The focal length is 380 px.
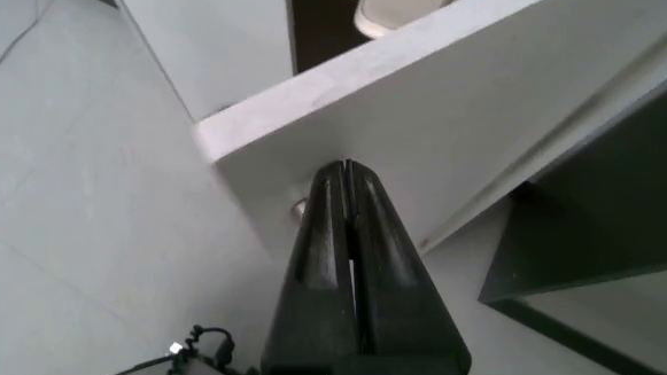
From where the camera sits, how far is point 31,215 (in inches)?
35.92

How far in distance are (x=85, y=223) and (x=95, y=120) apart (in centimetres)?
29.1

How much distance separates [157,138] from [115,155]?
0.117 m

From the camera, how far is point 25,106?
3.358 feet

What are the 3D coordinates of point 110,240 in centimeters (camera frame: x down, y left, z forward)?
(12.7, 53.8, 87.8)

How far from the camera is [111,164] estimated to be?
944 millimetres

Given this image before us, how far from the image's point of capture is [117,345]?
813 mm

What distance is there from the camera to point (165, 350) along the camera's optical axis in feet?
2.649

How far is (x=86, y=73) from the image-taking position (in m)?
1.057

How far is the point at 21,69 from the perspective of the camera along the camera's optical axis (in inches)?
42.30

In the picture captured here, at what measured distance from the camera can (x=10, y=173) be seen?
950 mm

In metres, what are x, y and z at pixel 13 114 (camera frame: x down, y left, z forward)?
(-0.208, 0.902, 1.015)

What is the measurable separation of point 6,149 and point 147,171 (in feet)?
1.374

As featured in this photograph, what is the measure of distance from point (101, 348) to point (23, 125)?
2.158ft

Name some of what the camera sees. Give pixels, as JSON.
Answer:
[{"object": "open door", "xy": [435, 92]}]
